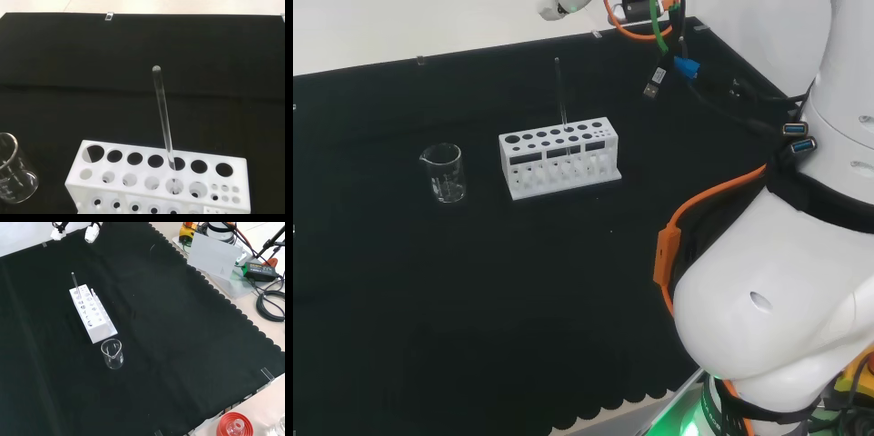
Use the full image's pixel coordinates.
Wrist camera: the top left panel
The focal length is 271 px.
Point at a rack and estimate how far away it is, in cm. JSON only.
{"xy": [155, 176], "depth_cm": 34.8}
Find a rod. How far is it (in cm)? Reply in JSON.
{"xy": [163, 120], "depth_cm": 29.3}
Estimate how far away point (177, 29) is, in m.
0.745
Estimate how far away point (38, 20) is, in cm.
82.5
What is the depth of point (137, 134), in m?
0.505
